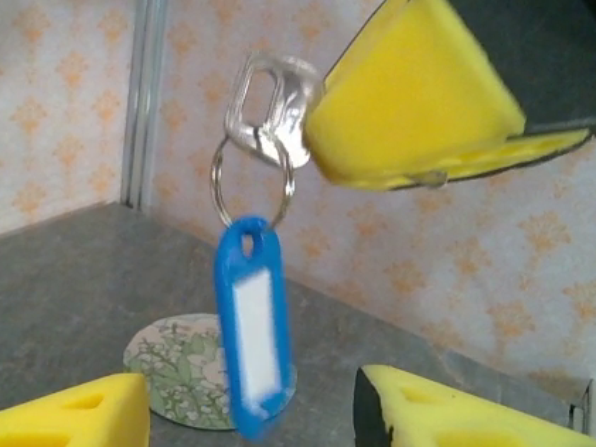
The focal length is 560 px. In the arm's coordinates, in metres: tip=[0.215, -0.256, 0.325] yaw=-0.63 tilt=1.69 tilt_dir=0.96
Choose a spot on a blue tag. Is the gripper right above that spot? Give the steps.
Blue tag: at (249, 294)
Going straight down, the gripper lands: below the picture
Error right in the picture ~ -0.002 m
Error up in the picture ~ 0.017 m
Picture right, in the arm's axes = (cos(yaw), sin(yaw)) = (cos(-0.63), sin(-0.63)) = (0.808, -0.589)
Picture up, in the arm's axes = (-sin(yaw), cos(yaw)) = (0.589, 0.808)
Move = error right * picture right + error up * picture up = -0.002 * (0.808, -0.589) + 0.017 * (0.589, 0.808) = (0.008, 0.015) m
Target = tip + move = (0.215, -0.256) + (0.008, 0.015) = (0.223, -0.241) m
Distance to move = sqrt(0.008**2 + 0.015**2) = 0.017 m
Lined up (within 0.02 m)? 0.017 < 0.02, so yes
